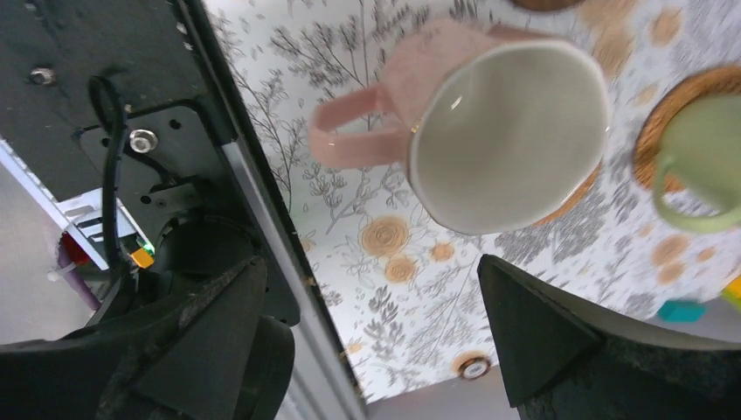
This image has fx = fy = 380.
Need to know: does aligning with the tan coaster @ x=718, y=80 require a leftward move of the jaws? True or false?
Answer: false
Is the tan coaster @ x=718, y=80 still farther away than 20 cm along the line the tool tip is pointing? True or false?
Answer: false
